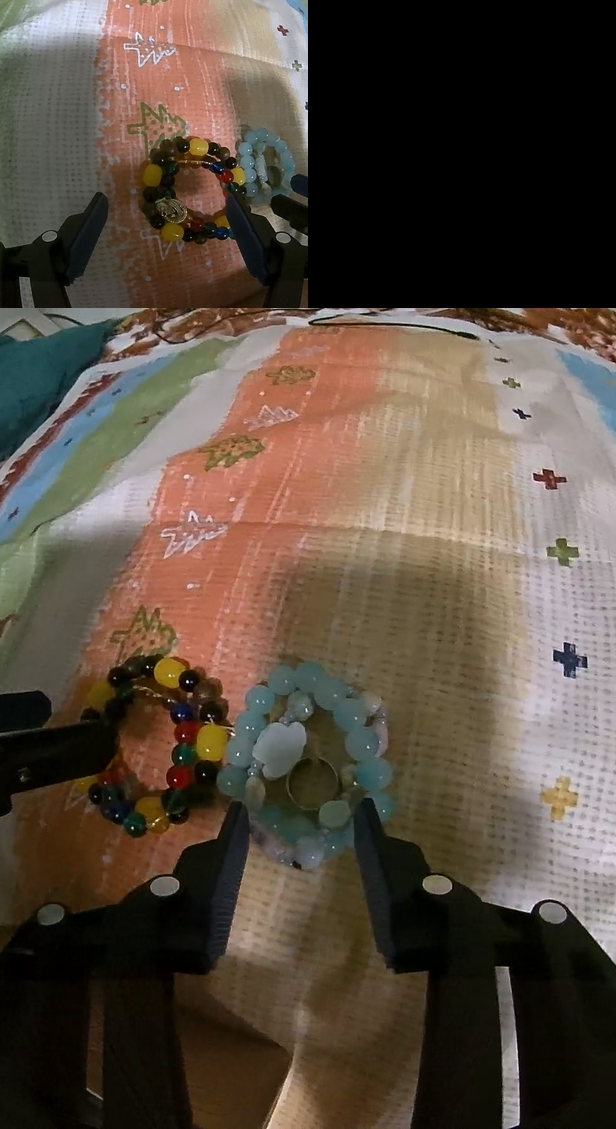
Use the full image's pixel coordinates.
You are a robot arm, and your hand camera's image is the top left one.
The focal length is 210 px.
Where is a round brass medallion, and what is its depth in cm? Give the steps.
Pixel: (172, 209)
Edge pixels: (162, 198), (183, 221)
Size in pixels = √((183 - 162)² + (221 - 198)²) = 31 px
Real size ≈ 2.0 cm
Depth = focal length · real size / size in pixels = 210 · 2.0 / 31 = 13.5 cm
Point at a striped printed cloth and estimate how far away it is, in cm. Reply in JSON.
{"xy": [27, 89], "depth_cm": 12.0}
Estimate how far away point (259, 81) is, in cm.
19.0
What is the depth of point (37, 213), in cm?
10.5
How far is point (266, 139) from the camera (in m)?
0.173
